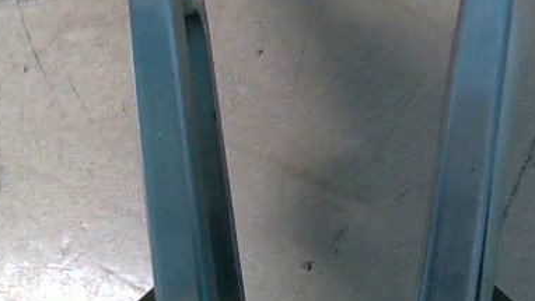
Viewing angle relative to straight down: 9 deg
